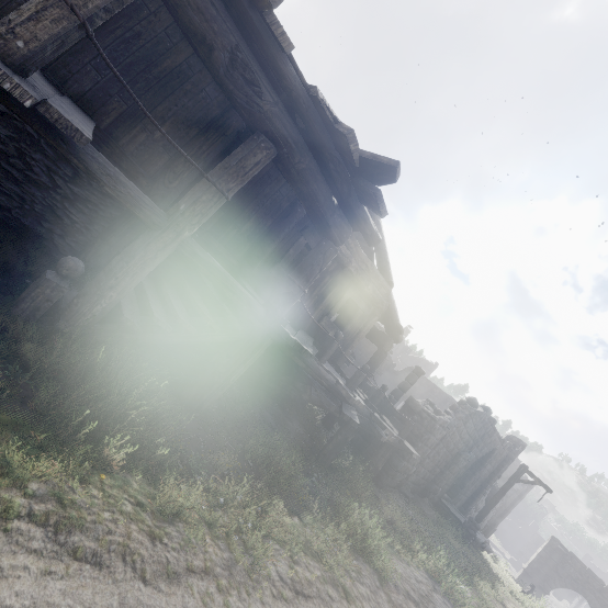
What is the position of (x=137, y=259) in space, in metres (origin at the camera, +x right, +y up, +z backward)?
(-2.23, 0.60, -4.85)

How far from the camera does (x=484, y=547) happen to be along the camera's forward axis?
19.5m

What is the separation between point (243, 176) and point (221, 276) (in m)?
1.55

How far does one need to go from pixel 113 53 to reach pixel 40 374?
195 inches

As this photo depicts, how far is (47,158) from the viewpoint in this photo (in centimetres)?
575

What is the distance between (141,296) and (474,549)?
20.0 m

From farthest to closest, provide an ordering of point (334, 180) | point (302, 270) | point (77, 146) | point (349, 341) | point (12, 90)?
point (349, 341)
point (302, 270)
point (334, 180)
point (77, 146)
point (12, 90)

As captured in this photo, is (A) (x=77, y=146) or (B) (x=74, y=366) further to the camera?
(B) (x=74, y=366)

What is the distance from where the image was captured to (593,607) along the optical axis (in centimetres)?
2636

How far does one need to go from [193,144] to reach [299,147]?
2440 mm

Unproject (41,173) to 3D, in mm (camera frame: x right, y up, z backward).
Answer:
(-4169, 2077, -5791)

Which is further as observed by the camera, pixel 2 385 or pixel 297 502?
pixel 297 502

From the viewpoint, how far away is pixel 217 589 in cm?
336

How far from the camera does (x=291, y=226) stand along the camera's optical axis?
8.39m

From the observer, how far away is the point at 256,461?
648cm

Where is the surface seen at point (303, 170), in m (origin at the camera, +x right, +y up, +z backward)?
(0.00, 2.11, -5.54)

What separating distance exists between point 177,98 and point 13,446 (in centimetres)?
579

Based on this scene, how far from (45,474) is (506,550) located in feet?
264

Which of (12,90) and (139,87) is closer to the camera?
(12,90)

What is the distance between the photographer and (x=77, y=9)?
360cm

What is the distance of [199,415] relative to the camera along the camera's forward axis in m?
6.33

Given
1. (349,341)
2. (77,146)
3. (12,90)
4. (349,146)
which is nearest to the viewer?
(12,90)

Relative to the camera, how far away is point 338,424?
1453cm
